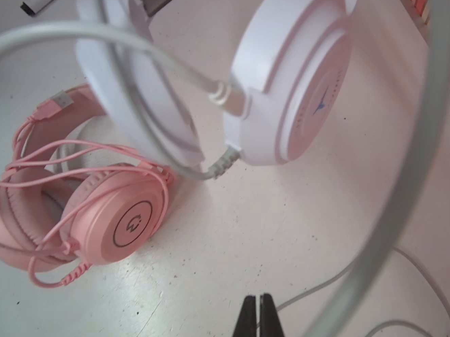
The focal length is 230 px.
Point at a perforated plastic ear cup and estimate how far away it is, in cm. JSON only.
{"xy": [113, 224], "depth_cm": 21.9}
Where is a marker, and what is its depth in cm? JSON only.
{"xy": [34, 8], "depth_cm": 35.5}
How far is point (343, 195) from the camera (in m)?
0.32
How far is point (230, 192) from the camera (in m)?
0.31
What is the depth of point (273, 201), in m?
0.31
